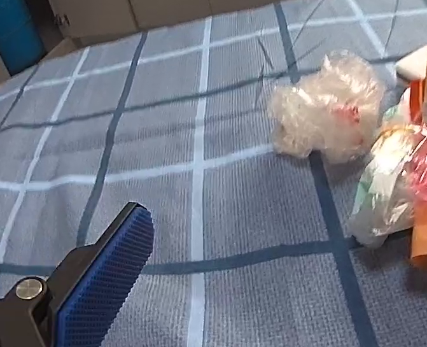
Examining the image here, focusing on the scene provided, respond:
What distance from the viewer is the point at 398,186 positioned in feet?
0.683

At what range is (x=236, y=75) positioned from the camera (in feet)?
1.423

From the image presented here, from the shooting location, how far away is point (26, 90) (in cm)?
56.6

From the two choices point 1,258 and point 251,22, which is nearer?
point 1,258

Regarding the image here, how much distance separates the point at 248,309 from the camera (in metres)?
0.249

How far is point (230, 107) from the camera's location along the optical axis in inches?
15.65

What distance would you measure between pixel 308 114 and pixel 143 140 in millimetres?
188

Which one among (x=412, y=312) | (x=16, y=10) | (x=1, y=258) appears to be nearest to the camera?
(x=412, y=312)

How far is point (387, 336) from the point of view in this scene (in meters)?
0.207

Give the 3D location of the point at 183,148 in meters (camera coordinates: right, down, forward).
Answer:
(-0.029, -0.024, 0.379)

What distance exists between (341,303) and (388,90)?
0.224 m

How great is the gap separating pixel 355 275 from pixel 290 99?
0.140m

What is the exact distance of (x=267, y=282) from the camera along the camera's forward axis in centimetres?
25.9

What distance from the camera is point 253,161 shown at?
1.112ft

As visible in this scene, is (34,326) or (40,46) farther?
(40,46)

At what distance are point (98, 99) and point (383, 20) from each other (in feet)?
1.253

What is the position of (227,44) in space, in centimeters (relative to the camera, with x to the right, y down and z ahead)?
(1.5, -16.4, 48.7)
